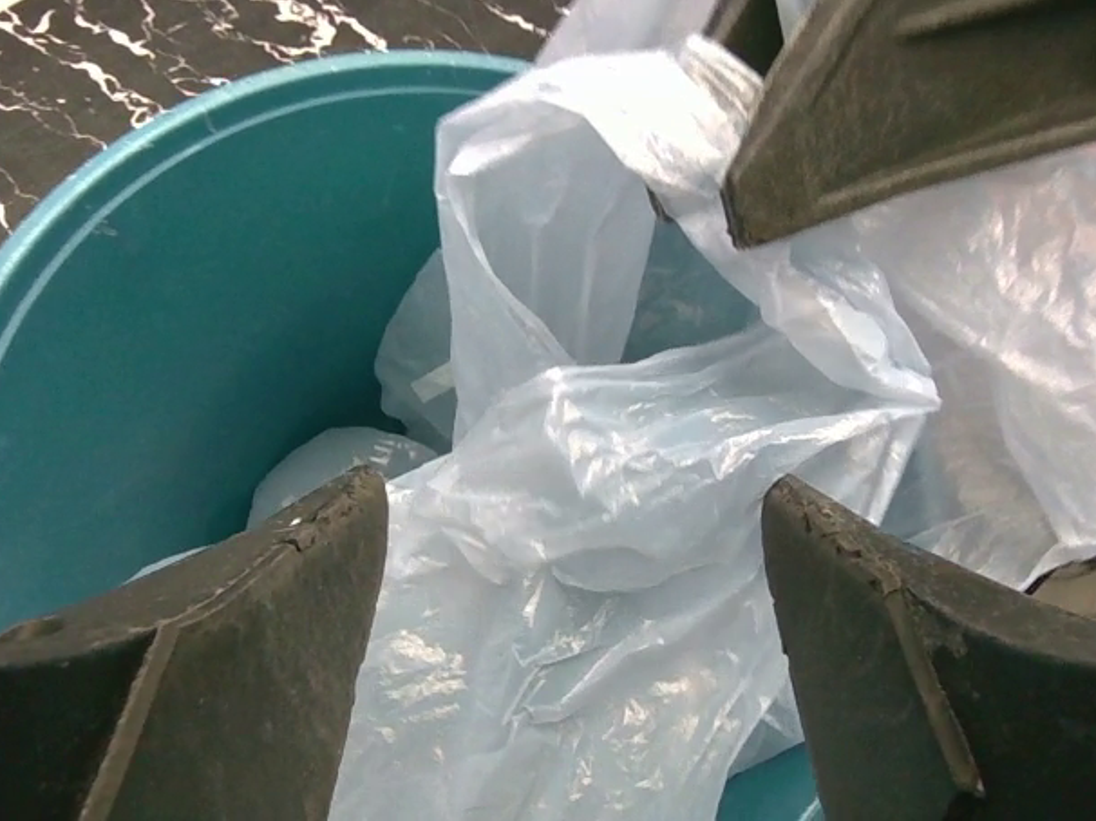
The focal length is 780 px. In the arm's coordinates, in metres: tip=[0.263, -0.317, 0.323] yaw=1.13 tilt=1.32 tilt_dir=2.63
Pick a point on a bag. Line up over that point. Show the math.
Bag: at (646, 478)
Going straight down, the gripper lands at: (569, 491)
Gap right in the picture ≈ 0.014 m
Gap up in the picture ≈ 0.002 m
Picture right, in the arm's axes = (cos(yaw), sin(yaw)) = (cos(1.13), sin(1.13)) = (0.427, 0.904)
Picture up, in the arm's axes = (-sin(yaw), cos(yaw)) = (-0.904, 0.427)
Move = gap right × picture right + gap up × picture up = 0.014 × (0.427, 0.904) + 0.002 × (-0.904, 0.427) = (0.004, 0.014) m
Goal = tip + move = (0.263, -0.317) + (0.004, 0.014) = (0.267, -0.303) m
Length of the move = √(0.004² + 0.014²) = 0.015 m
Lined up before moving (within 0.02 m)? 0.015 < 0.02, so yes
